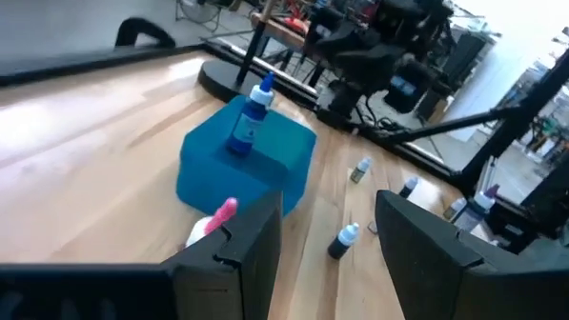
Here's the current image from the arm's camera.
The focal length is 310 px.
Prompt: Going 10in along the direction the fingers point: short of the white cap near (348, 234) still? (yes/no)
Response: no

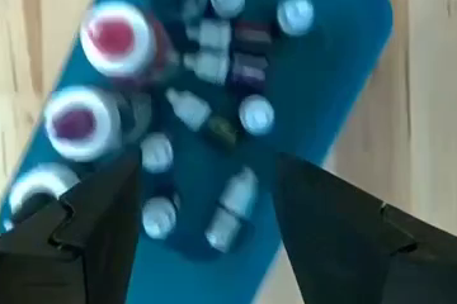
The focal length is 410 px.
Prompt: Going 4in along the direction the fingers point: short of the teal box near (194, 285) still? (yes/no)
Response: no

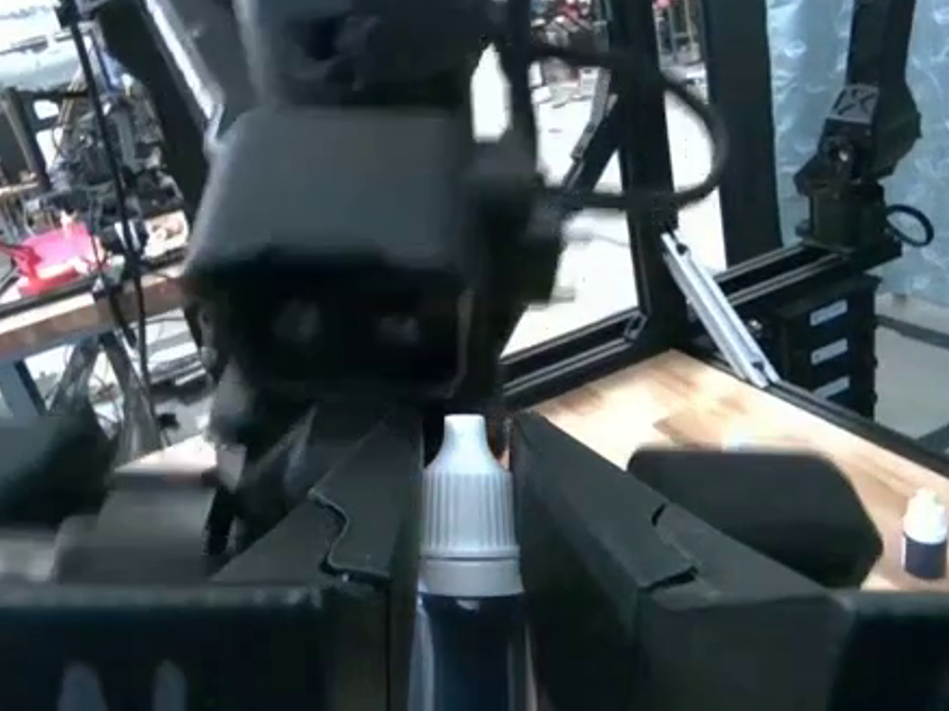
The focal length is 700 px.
Prompt: Going 5.6in along the direction the fingers point: short of the tiny bottle near (926, 516) still? (yes/no)
Response: yes

